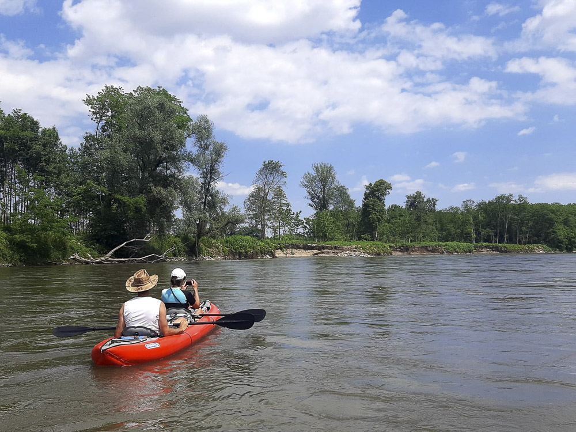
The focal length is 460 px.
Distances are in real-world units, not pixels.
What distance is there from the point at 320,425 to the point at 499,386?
89.3 inches

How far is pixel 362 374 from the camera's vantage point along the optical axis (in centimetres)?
539

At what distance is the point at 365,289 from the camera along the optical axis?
48.1 feet

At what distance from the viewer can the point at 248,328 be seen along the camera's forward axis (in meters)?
7.45

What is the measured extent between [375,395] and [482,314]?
19.1ft

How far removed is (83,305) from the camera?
11.0 m

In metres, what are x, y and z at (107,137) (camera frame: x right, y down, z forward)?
(-14.93, -6.50, 37.81)

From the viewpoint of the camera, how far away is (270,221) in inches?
2420

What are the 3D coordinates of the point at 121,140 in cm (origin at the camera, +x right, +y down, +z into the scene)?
(-1216, -554, 3347)

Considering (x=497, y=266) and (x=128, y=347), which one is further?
(x=497, y=266)

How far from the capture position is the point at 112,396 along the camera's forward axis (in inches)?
183

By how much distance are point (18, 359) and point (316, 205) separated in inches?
2700

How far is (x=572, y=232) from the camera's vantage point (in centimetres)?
7962

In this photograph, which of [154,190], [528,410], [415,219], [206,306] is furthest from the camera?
[415,219]

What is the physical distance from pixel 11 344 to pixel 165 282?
10.1 m

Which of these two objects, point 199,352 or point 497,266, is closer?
point 199,352

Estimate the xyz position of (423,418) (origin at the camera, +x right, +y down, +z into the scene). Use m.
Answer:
(1.18, 1.76, 3.98)

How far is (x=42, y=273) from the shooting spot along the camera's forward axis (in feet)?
70.3

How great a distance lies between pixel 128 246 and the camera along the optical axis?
34031 mm

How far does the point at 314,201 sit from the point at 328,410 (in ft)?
231

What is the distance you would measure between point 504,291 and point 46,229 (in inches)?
1026

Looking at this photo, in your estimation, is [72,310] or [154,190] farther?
[154,190]

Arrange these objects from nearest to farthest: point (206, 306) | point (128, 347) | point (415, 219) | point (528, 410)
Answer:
1. point (528, 410)
2. point (128, 347)
3. point (206, 306)
4. point (415, 219)
